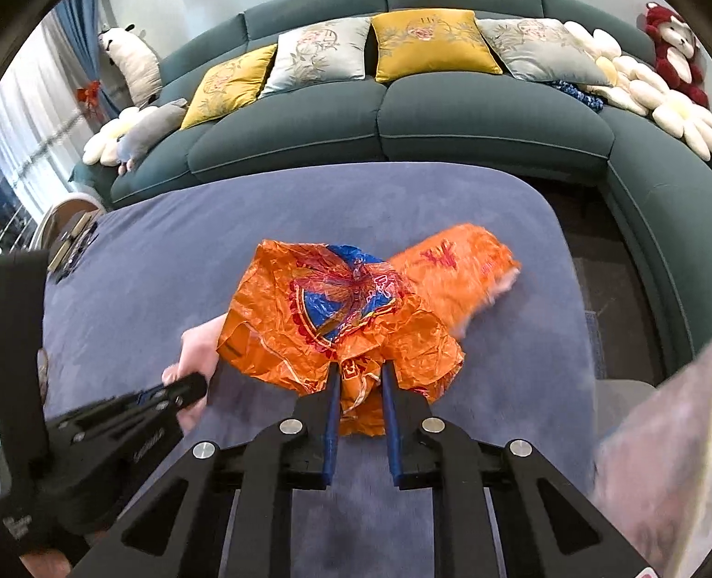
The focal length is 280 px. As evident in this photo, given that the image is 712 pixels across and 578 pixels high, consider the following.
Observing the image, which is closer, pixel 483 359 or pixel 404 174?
pixel 483 359

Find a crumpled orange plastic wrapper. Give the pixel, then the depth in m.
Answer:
(351,314), 0.139 m

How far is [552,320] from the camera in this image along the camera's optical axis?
0.178 meters

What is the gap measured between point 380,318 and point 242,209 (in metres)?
0.289

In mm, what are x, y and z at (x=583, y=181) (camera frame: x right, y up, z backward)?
(690, 342, -623)

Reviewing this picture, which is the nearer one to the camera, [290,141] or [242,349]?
[242,349]

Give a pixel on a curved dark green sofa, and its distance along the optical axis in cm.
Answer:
(453,116), 61.2 cm

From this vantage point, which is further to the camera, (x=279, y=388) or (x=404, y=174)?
(x=404, y=174)

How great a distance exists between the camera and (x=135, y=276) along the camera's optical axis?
322mm

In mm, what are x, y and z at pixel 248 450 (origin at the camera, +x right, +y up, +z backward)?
(-29, -43, -64)

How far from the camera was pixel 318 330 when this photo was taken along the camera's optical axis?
0.142m

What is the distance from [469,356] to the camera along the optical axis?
178mm

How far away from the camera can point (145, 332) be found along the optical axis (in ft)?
0.829

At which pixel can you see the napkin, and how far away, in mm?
(199, 337), 188 mm

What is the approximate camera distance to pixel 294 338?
14.0 centimetres

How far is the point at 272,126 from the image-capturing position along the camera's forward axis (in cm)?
75.4

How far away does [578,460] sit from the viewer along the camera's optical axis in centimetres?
11.6

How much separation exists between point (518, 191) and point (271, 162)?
75.1 cm

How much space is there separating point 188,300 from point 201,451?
24.5cm

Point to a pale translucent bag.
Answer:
[674,453]

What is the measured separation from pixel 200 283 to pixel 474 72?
3.266 ft
